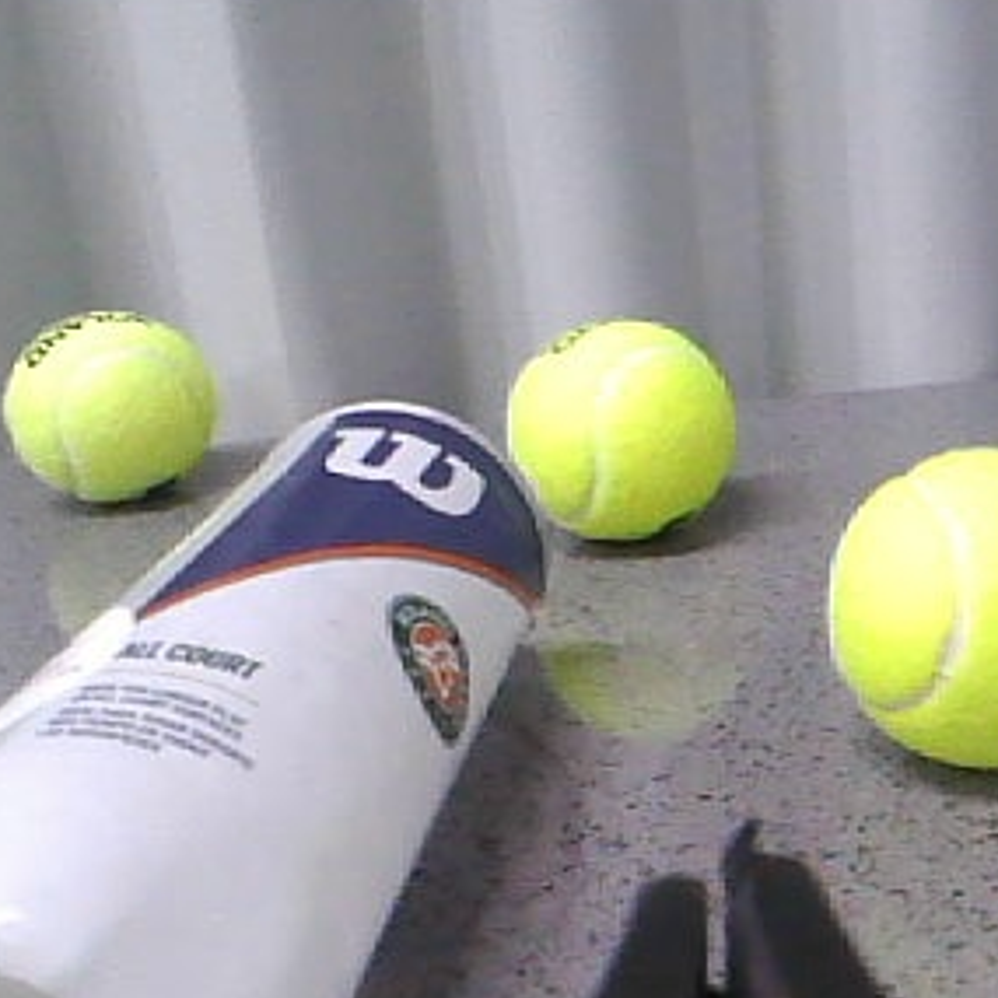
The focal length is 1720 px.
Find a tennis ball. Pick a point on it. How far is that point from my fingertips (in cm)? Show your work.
Where the fingertips would meet: pixel (740, 996), depth ≈ 11.7 cm
Tennis ball: pixel (992, 607), depth ≈ 33.0 cm
Ahead = object depth − fingertip depth = 33.0 − 11.7 = 21.3 cm
Right of the fingertips ≈ 5.4 cm
Down from the fingertips ≈ -1.6 cm
Distance = √(ahead² + right² + down²) = √(21.3² + 5.4² + (-1.6)²) = 22.0 cm
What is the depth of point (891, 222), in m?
0.65
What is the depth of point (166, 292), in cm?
68.0
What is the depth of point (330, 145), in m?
0.65
